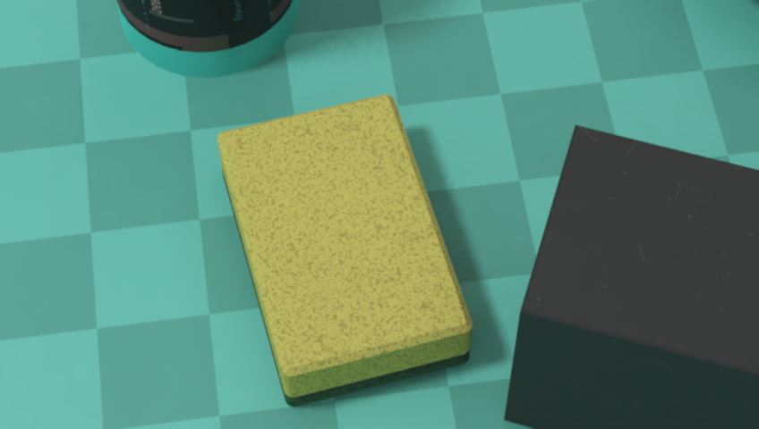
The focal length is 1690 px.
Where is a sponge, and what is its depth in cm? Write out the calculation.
Pixel: (344, 250)
Edge pixels: (309, 112), (384, 383)
Size in pixels = √((384 − 309)² + (383 − 112)²) = 281 px
True size ≈ 9.4 cm
Depth = focal length × true size / size in pixels = 1690 × 9.4 / 281 = 56.5 cm
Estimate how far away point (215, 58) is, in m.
0.584
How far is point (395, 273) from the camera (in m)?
0.524
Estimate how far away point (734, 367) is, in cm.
45.4
